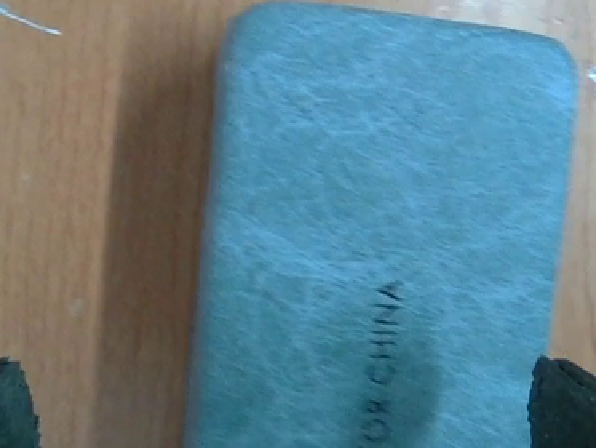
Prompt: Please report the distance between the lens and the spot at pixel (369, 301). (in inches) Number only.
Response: 4.3

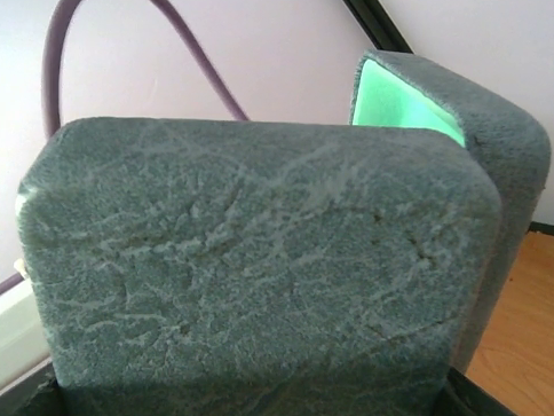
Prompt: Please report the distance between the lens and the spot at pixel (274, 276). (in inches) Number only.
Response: 2.4

